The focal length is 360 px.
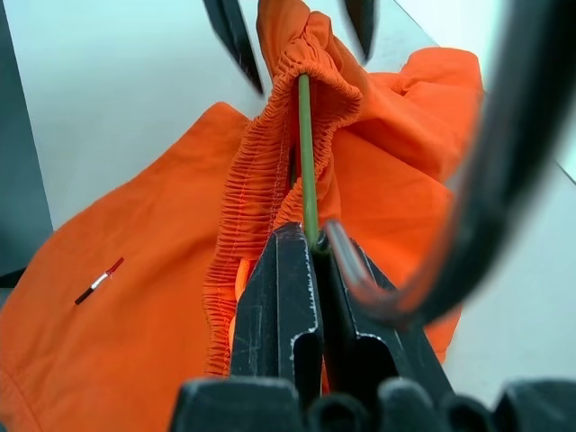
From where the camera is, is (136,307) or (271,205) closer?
(271,205)

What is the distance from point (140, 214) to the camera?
240mm

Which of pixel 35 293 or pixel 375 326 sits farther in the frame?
pixel 35 293

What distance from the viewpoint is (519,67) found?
0.203ft

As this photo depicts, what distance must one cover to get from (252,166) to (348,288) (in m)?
0.077

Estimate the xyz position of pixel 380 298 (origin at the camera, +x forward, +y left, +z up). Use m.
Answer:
(0.067, -0.018, -0.016)

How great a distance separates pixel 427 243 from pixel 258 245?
90mm

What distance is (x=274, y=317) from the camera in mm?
62

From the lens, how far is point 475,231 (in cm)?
8.1

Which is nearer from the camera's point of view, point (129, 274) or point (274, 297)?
point (274, 297)

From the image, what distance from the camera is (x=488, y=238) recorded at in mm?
95

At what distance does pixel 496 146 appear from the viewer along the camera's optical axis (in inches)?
2.61

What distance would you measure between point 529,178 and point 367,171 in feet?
0.350

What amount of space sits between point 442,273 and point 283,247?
0.046 metres

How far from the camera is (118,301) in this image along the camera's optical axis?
0.206 m

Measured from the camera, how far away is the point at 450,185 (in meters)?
0.206

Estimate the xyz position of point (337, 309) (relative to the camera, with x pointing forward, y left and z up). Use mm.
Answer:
(66, -10, -17)
